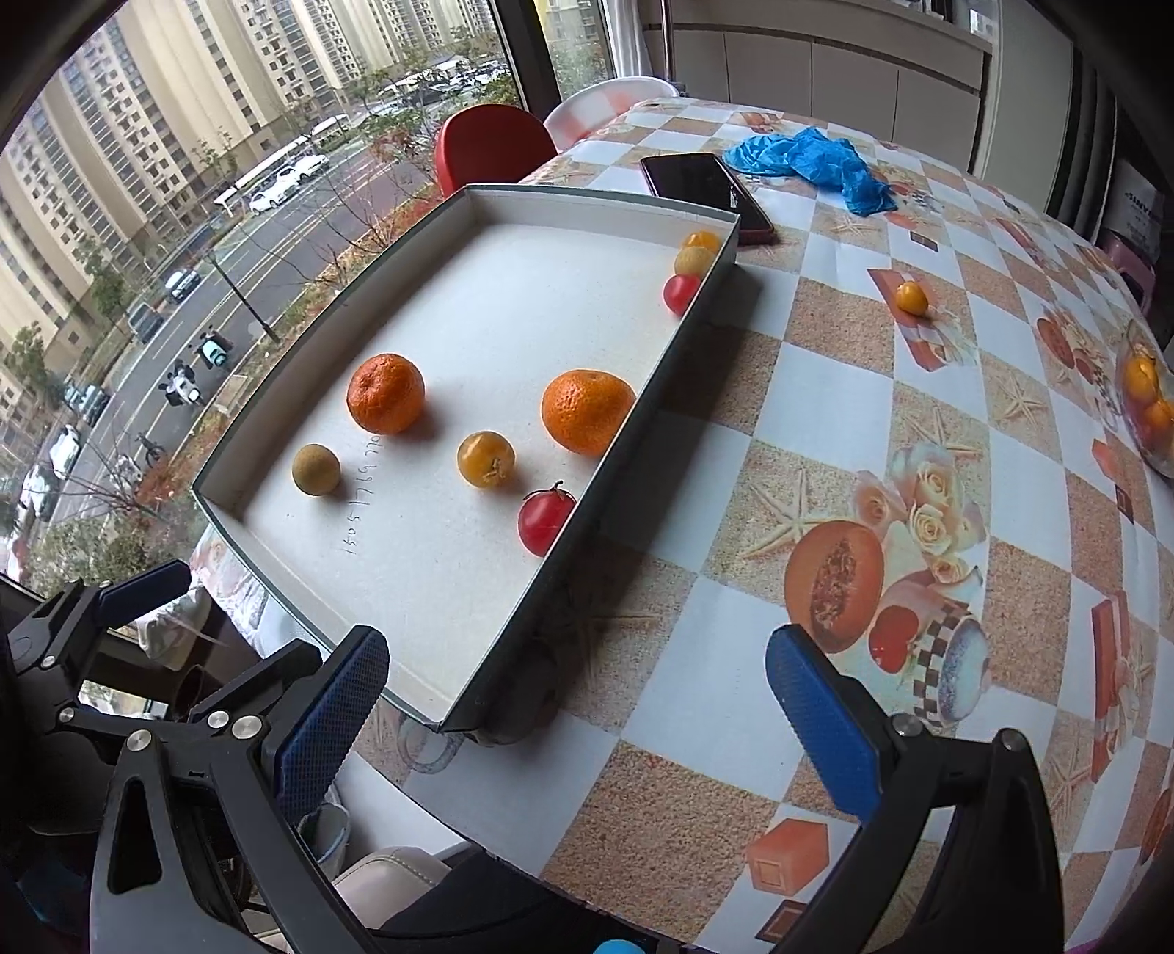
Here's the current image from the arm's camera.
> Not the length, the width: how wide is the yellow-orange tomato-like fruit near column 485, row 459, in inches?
roughly 0.9 inches
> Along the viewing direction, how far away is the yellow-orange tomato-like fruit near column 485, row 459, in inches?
Its depth is about 6.9 inches.
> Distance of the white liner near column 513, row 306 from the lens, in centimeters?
Approximately 24.5 centimeters.
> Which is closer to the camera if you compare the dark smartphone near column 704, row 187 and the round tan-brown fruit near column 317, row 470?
Looks like the round tan-brown fruit.
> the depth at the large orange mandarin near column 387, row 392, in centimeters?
Roughly 18.7 centimeters from the viewpoint.
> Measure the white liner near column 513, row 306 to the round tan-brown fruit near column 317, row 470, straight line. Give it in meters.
Looks like 0.143 meters.
